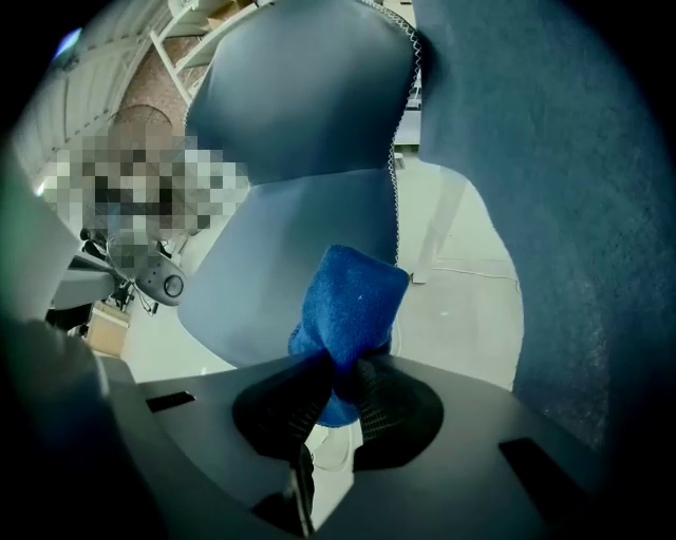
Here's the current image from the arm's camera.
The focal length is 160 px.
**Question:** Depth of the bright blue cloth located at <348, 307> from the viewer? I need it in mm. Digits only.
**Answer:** 107

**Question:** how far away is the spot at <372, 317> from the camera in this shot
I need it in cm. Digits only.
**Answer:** 10.3

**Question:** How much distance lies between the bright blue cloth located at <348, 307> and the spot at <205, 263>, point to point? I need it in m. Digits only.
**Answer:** 0.346

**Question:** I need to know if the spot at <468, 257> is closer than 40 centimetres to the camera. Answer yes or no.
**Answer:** No.

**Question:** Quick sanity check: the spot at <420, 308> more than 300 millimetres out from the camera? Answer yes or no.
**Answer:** Yes.

